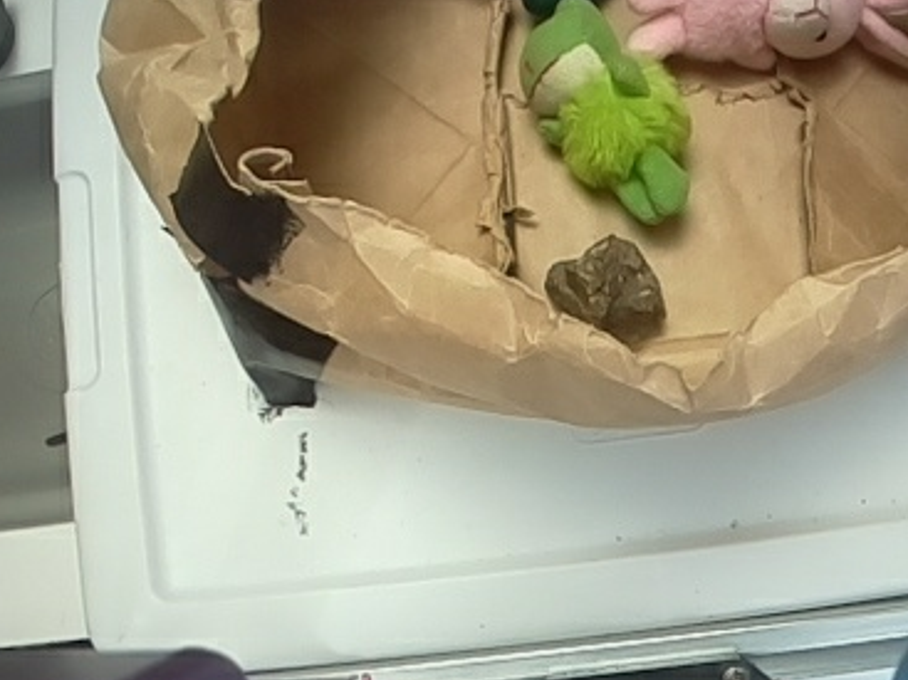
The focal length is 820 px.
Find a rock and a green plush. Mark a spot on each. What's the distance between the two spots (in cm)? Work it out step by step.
Rock: at (607, 288), depth ≈ 26.4 cm
Green plush: at (607, 105), depth ≈ 25.7 cm
Gap across the image ≈ 5.7 cm
Depth gap = 26.4 - 25.7 = 0.7 cm
Straight-line distance = √(gap across the image² + depth gap²) = √(5.7² + 0.7²) = 5.7 cm
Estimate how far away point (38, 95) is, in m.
0.312
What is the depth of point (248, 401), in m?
0.288
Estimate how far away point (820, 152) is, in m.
0.286
